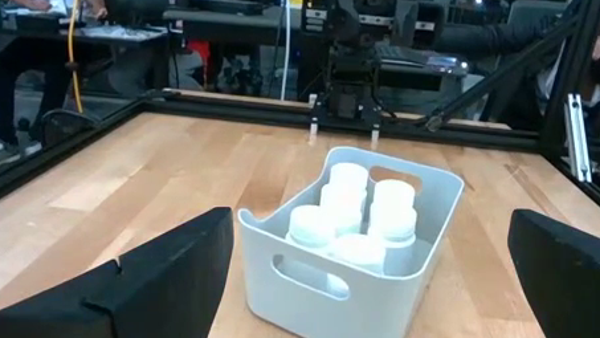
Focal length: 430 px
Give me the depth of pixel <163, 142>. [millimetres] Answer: 661 mm.
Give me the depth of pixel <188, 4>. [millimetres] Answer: 1152 mm.
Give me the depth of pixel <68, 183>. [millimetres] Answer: 515 mm.
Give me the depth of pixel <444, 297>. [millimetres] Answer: 373 mm.
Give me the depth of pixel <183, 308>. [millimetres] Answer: 82 mm.
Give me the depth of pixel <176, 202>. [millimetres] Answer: 495 mm.
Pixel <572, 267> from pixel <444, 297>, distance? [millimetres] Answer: 318 mm.
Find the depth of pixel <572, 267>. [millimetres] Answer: 79 mm.
